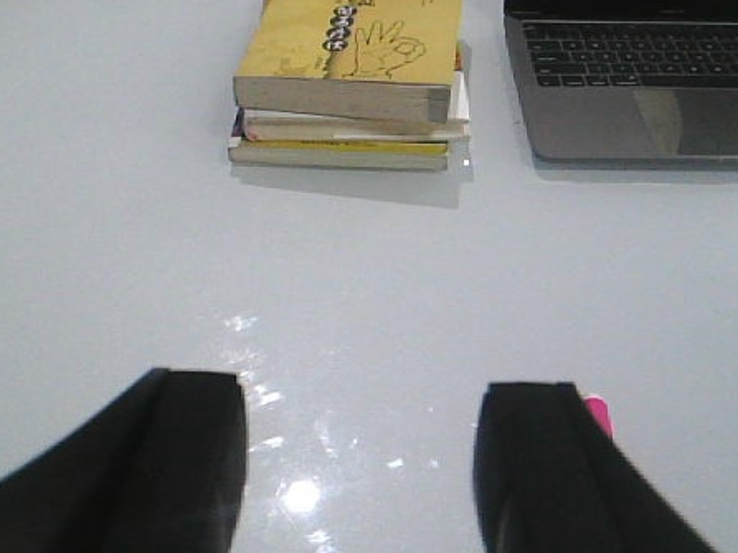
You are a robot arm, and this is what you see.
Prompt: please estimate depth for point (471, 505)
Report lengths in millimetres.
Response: approx. 383 millimetres

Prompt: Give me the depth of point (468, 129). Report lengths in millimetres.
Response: approx. 556 millimetres

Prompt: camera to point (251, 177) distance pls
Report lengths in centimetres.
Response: approx. 55.5 centimetres

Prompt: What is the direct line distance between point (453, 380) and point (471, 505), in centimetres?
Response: approx. 7.3 centimetres

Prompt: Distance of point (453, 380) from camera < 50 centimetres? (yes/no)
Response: yes

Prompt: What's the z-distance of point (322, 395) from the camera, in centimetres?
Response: approx. 42.6 centimetres

